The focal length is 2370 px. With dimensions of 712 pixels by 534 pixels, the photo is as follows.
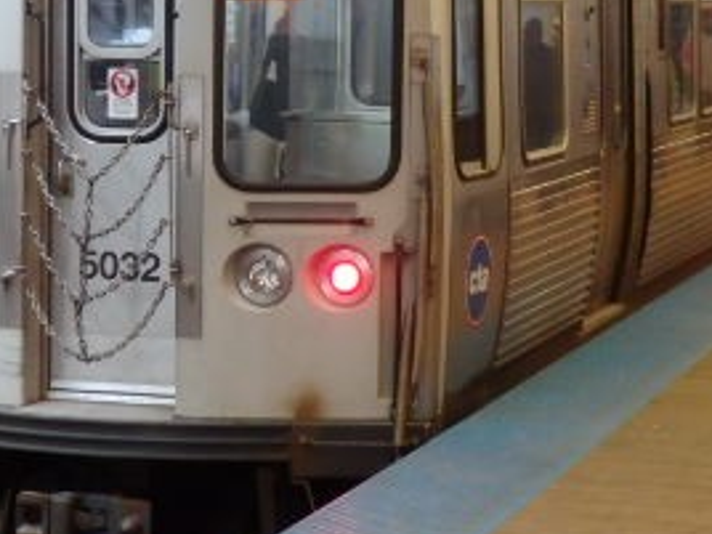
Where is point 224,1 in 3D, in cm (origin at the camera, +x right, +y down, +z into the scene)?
(-44, -88, 788)

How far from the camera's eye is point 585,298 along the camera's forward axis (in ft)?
34.9

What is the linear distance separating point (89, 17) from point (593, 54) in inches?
119

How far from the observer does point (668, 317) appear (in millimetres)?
11315

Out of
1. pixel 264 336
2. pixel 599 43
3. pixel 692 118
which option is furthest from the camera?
pixel 692 118

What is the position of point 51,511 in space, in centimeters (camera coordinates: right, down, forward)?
(-102, 82, 796)

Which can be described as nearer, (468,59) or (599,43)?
(468,59)

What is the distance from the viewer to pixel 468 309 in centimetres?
847

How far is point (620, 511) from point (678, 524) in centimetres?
23

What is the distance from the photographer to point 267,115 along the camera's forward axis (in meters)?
7.94

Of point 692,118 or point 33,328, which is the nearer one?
point 33,328

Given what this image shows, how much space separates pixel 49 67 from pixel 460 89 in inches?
56.7

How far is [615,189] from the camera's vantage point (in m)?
11.0

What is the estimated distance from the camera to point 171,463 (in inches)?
320

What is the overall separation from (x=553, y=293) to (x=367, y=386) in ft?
6.67

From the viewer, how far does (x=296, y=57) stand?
793cm

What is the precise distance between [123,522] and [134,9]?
174 cm

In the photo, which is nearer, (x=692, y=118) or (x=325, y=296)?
(x=325, y=296)

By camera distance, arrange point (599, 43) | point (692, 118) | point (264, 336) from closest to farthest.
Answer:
point (264, 336), point (599, 43), point (692, 118)

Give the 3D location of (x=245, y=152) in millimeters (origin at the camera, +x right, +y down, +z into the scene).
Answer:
(-368, -382, 7925)

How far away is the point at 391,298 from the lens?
26.0ft

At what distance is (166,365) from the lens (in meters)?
8.01

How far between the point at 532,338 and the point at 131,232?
221 cm
